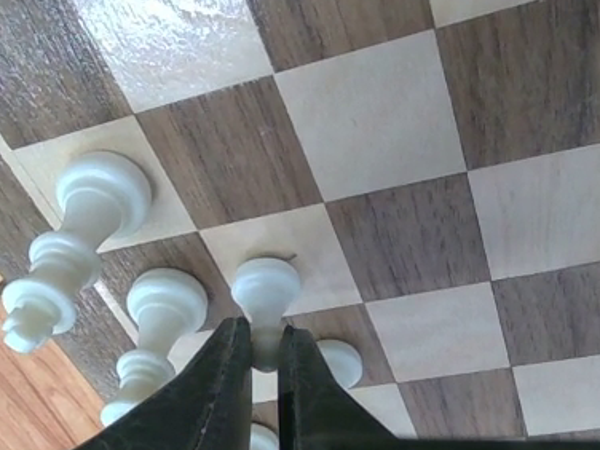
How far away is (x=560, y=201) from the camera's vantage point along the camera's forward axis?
0.458ft

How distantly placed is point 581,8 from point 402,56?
30 mm

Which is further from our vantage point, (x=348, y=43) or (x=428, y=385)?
(x=428, y=385)

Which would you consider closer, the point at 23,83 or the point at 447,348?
the point at 23,83

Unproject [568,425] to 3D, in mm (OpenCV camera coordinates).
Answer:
(73, 54, 184)

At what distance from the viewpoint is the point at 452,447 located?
3.4 centimetres

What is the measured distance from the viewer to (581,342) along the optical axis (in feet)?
0.538

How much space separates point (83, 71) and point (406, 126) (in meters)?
0.062

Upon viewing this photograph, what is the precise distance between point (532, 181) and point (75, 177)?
9.2 centimetres

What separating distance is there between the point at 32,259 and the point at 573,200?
10.6 centimetres

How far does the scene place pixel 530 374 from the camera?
173 millimetres

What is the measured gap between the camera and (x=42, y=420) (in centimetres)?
25.1

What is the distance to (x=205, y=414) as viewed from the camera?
9.1cm

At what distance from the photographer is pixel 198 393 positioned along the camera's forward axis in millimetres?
100

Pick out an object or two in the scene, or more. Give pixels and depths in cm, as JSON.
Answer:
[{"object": "board", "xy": [565, 209], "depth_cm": 14.1}, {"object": "pale pawn", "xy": [265, 283], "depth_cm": 15.6}]

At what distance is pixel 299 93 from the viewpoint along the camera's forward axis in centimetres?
13.0

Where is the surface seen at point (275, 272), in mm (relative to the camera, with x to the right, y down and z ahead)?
(-6, 11, 155)

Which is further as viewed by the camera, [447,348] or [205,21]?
[447,348]
